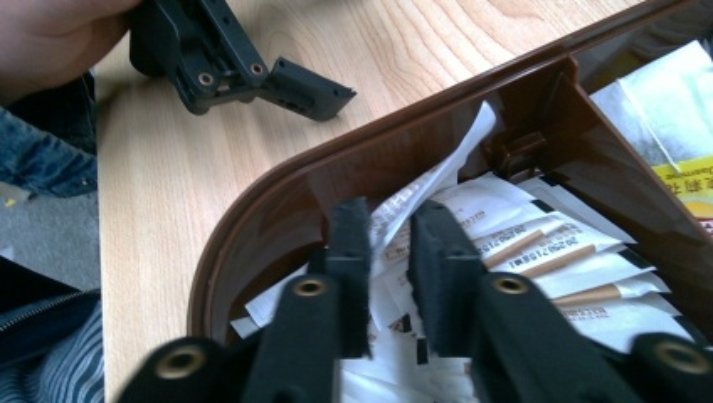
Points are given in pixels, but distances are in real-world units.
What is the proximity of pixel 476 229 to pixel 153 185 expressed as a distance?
17.4 cm

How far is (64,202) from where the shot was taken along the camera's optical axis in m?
1.12

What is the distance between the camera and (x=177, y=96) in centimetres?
22.4

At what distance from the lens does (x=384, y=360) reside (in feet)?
0.29

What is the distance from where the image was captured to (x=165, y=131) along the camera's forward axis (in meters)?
0.21

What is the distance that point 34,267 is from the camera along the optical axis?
1060 mm

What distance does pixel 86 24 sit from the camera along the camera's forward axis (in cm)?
15.3

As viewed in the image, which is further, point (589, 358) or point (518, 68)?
point (518, 68)

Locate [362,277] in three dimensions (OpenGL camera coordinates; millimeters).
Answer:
(2, -16, -76)

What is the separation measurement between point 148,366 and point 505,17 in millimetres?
209

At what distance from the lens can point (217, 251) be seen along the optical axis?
0.10 meters

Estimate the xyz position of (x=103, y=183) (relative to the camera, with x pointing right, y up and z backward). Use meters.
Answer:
(-0.146, 0.011, -0.211)

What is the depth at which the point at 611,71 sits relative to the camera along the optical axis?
4.48 inches

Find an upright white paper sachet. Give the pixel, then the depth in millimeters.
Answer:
[446,168], 103 millimeters

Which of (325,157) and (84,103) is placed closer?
(325,157)

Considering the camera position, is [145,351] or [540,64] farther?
[145,351]

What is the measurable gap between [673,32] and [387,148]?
9.0 centimetres
